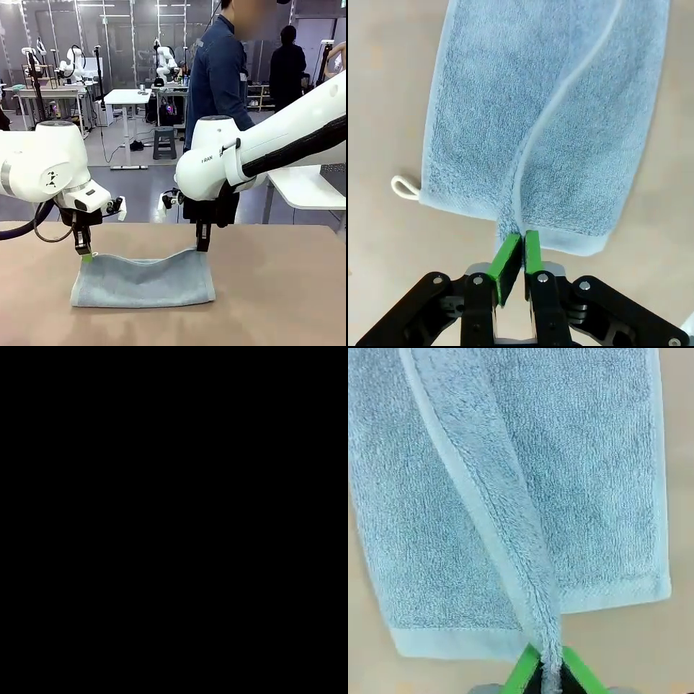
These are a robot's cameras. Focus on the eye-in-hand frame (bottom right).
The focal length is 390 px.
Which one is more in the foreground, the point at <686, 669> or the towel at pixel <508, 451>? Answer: towel at pixel <508, 451>
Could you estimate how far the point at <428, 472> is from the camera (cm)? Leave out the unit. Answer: 21.7
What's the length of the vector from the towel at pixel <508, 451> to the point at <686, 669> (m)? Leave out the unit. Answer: 0.198
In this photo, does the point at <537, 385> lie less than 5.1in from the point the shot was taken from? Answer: nope
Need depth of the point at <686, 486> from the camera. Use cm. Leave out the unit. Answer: 21.5
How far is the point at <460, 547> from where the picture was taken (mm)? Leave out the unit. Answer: 227
